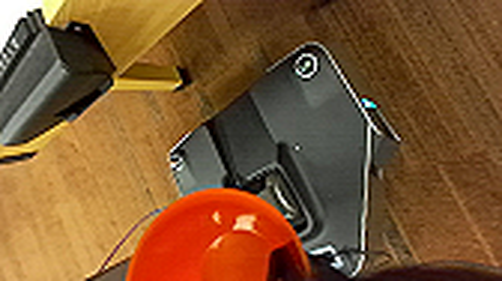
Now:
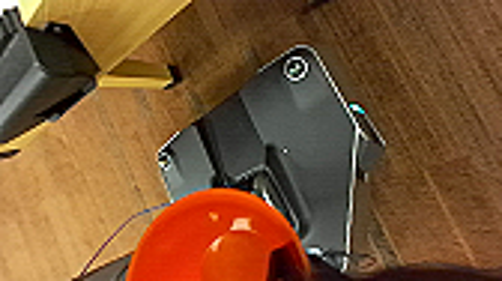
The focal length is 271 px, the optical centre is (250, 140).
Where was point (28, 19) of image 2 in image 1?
[50, 19]
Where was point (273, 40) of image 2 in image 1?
[282, 39]
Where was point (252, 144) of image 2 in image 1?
[264, 144]
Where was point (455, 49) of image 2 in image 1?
[469, 42]
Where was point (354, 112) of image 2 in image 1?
[366, 107]
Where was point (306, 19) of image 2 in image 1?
[315, 17]
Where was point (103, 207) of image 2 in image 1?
[115, 210]
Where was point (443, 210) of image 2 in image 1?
[460, 207]
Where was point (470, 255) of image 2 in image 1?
[489, 252]
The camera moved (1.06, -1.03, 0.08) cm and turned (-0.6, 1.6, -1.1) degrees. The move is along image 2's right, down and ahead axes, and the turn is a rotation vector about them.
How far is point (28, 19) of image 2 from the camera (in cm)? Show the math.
Same point in image 1: (50, 19)
Lens distortion: small
Corrected for the turn = (50, 19) rotated by (0.6, -1.6, 1.1) degrees = (40, 9)
Shift in x = 40 - 28 = 12 px
Pixels from centre = 40 - 250 = -210 px
Depth = (focal length * move right - pixels from centre * move ahead) / shift = (271 * 1.06 - (-210) * 0.08) / 12 = (287.26 - (-16.8)) / 12 = 304.06 / 12 = 25.3 cm
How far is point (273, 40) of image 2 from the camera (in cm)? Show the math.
Same point in image 1: (282, 39)
Lens distortion: small
Corrected for the turn = (282, 39) rotated by (0.6, -1.6, 1.1) degrees = (276, 37)
Shift in x = 276 - 273 = 3 px, too small to triangulate
Depth: about 94.5 cm
